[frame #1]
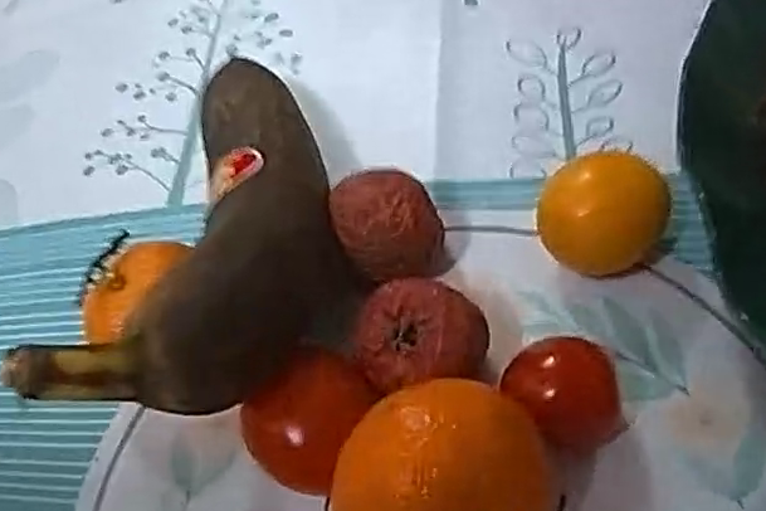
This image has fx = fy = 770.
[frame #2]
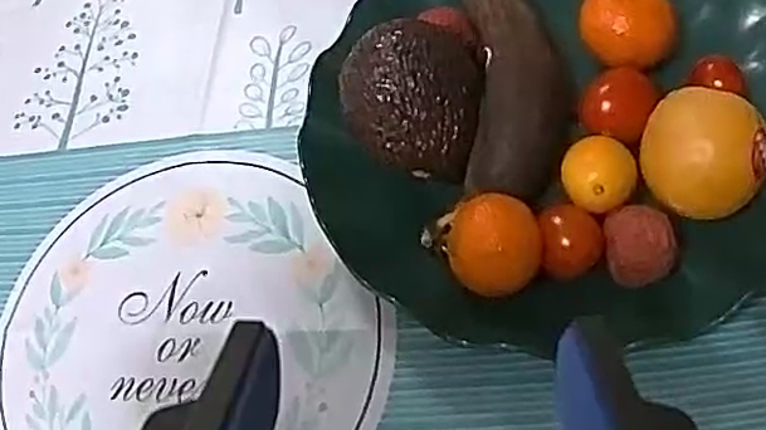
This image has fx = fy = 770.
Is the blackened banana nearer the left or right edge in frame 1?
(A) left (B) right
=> A
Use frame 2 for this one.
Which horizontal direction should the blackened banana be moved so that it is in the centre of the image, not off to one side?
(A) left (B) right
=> A
